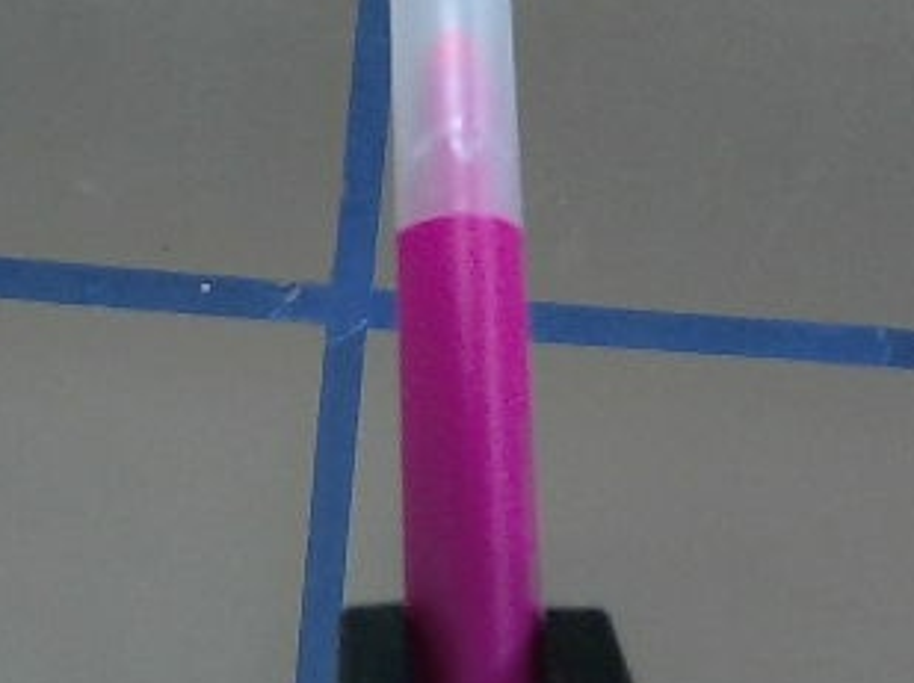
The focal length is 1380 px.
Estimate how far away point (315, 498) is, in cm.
33.6
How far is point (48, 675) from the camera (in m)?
0.330
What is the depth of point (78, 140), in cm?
33.2
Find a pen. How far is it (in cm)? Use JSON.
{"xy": [474, 610], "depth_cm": 14.7}
